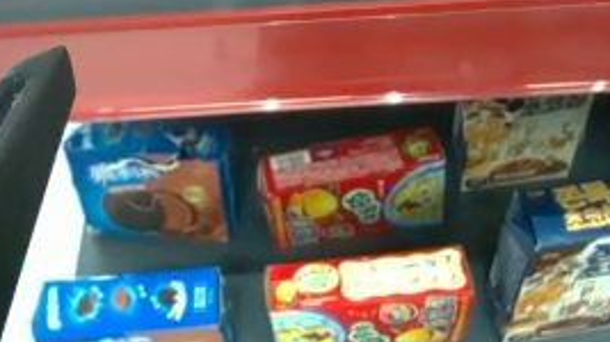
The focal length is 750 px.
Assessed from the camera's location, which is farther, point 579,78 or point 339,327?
point 339,327

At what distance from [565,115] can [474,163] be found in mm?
83

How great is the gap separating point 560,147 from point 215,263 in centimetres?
30.3

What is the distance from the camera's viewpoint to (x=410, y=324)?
0.548 metres

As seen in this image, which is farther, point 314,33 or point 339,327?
point 339,327

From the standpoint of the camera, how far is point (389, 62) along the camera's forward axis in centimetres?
26.9

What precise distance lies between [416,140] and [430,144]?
0.037 ft

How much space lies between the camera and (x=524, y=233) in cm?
48.9

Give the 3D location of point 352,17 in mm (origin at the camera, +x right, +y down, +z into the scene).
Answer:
(17, -54, 260)

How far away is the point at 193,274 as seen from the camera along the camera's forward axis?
0.532 m

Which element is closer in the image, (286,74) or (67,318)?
(286,74)

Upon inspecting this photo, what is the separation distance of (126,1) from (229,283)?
1.278 ft

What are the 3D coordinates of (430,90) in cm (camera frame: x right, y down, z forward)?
(4.7, -3.0, 27.6)

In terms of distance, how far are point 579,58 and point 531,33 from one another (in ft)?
0.073

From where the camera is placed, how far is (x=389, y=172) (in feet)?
1.897

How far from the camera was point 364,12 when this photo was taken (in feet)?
0.850

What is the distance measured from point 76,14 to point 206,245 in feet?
1.312

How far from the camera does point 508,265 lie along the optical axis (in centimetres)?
52.9

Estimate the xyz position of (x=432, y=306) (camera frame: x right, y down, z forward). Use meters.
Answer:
(0.090, 0.095, 0.533)

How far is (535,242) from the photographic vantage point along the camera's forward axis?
476 mm

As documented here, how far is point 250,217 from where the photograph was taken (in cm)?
63.7
